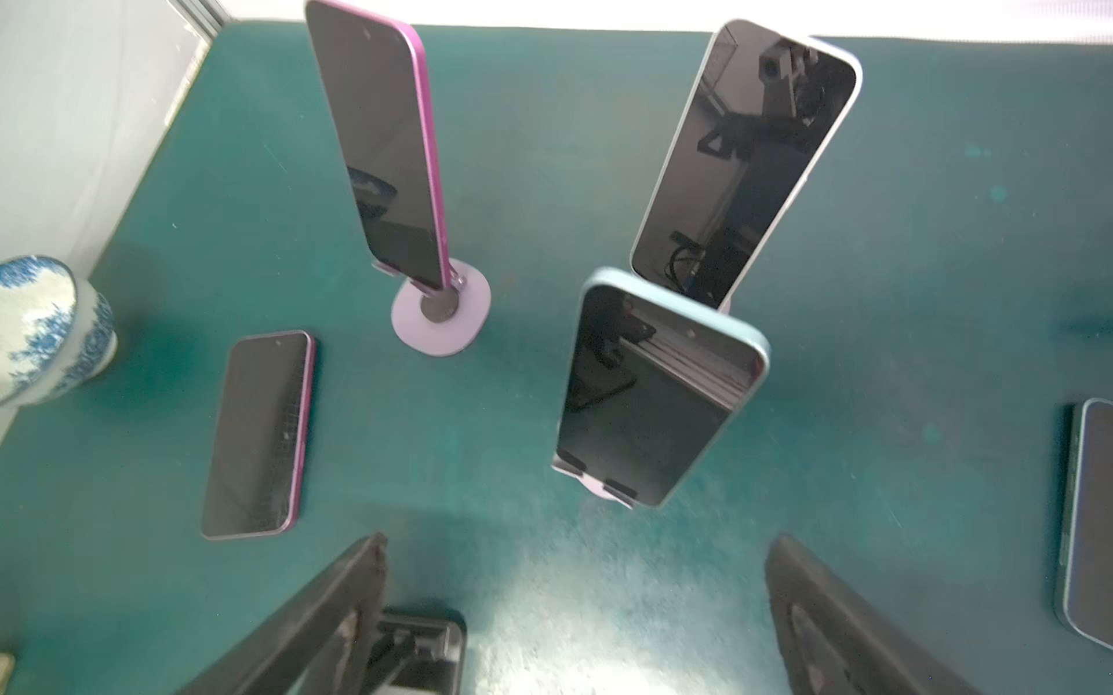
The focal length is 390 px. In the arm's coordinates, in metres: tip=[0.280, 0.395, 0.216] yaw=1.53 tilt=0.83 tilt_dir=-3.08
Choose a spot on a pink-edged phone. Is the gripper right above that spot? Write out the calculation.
Pink-edged phone: pixel (386, 152)
Spot straight below the gripper: (601, 517)
Error right in the image ≈ -0.112 m
Error up in the image ≈ 0.182 m
Image right, in the arm's axes = (cos(yaw), sin(yaw)) = (cos(1.53), sin(1.53)) = (0.041, 0.999)
Image up, in the arm's axes = (-sin(yaw), cos(yaw)) = (-0.999, 0.041)
Move = error right * image right + error up * image up = -0.112 * (0.041, 0.999) + 0.182 * (-0.999, 0.041) = (-0.186, -0.104) m
Target = tip + move = (0.280, 0.395) + (-0.186, -0.104) = (0.094, 0.291) m
Length of the move = sqrt((-0.186)^2 + (-0.104)^2) = 0.213 m
Lined up (within 0.02 m)? 0.213 >= 0.02, so no
